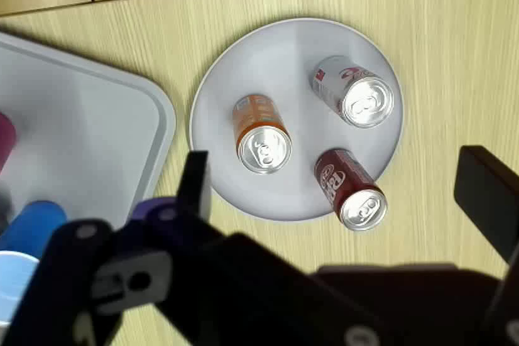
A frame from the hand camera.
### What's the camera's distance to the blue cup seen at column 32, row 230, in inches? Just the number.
19.5

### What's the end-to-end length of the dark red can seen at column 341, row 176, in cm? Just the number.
11.0

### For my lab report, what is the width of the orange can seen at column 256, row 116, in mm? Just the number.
52

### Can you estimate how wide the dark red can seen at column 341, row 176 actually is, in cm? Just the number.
5.3

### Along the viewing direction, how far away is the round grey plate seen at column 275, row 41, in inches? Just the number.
20.8

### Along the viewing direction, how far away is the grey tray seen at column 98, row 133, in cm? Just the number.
54.0

